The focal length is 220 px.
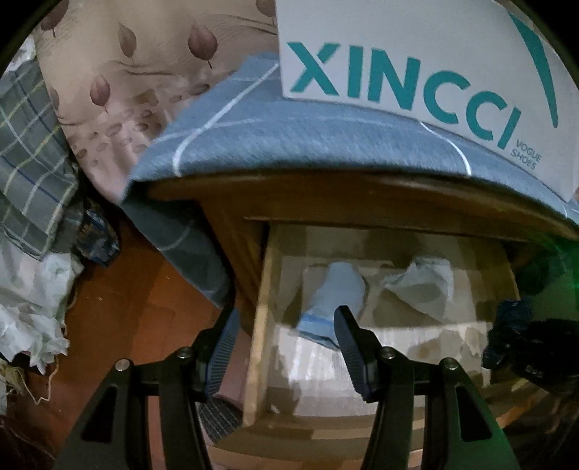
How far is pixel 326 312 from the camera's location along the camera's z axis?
230 millimetres

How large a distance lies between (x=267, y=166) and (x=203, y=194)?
0.161ft

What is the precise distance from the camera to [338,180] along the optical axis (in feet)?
0.31

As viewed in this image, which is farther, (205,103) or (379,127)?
(205,103)

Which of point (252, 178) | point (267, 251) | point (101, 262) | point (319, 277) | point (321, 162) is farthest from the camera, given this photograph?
point (101, 262)

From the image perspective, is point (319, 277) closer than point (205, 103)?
No

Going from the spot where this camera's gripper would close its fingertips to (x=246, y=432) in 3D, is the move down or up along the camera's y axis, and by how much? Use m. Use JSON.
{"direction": "down", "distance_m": 0.119}

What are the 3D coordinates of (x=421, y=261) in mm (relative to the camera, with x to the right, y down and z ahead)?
(177, 17, 253)

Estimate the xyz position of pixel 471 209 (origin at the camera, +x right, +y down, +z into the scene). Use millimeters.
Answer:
(106, -23, 93)

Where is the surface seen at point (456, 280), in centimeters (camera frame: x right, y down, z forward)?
(26.9, 4.9, 27.2)

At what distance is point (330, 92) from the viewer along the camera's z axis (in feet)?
0.37

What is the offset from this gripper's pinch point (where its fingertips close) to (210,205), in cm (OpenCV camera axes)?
(-5.8, -6.8, 3.1)

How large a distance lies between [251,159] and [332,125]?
37 mm

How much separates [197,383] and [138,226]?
111mm

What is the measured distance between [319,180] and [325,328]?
6.86 inches

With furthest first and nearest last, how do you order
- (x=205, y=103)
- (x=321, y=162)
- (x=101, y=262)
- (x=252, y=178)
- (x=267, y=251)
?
1. (x=101, y=262)
2. (x=267, y=251)
3. (x=205, y=103)
4. (x=252, y=178)
5. (x=321, y=162)

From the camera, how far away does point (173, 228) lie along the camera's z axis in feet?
0.52

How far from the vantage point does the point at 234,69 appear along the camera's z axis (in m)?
0.34

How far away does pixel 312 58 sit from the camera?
9.6 centimetres

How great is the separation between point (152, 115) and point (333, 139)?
46.4 cm

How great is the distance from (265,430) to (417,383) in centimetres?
14.8

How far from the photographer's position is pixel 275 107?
0.11 meters

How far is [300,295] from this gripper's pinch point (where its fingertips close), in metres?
0.15

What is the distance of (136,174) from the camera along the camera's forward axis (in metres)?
0.09

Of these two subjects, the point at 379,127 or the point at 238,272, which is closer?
the point at 379,127

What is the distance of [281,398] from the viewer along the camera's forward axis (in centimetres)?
21.4

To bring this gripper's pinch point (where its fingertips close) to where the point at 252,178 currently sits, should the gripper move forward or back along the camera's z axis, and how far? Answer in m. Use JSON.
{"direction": "back", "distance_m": 0.029}
